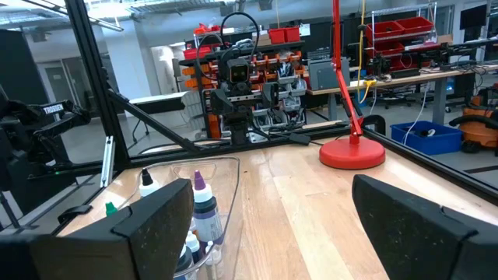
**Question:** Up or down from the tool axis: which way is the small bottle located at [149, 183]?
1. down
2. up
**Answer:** 1. down

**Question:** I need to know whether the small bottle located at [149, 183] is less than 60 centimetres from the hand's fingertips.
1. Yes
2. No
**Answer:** 1. Yes

